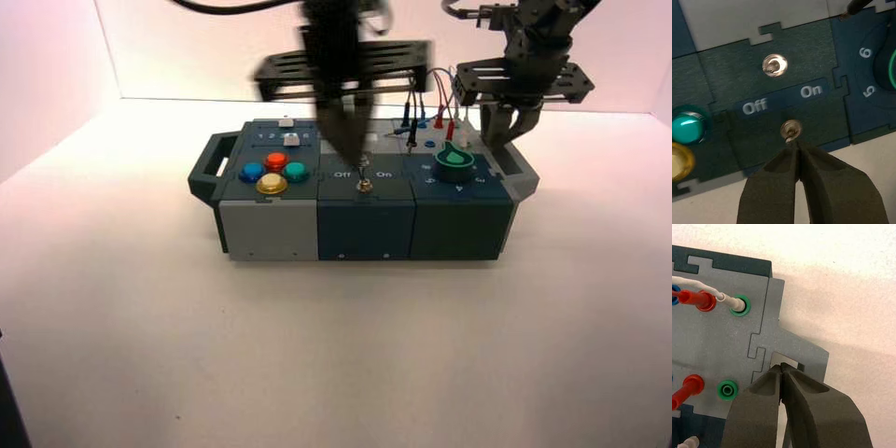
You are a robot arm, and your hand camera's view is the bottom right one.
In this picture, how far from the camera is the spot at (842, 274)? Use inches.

Its depth is about 8 inches.

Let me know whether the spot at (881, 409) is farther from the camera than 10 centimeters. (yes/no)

yes

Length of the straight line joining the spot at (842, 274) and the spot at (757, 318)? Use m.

They're about 0.13 meters apart.

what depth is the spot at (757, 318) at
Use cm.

Around 13 centimeters.

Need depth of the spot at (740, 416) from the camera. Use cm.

The spot at (740, 416) sits about 7 centimeters away.

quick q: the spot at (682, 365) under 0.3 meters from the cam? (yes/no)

yes

